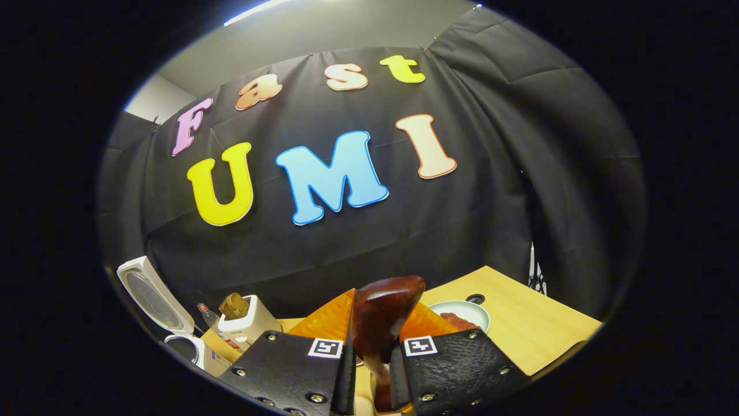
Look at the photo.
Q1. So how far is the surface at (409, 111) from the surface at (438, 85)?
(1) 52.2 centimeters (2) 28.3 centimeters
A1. 2

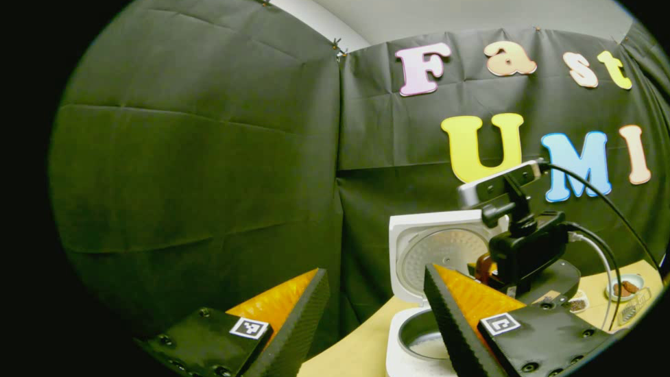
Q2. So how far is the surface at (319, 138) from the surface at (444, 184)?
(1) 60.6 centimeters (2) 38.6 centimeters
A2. 1

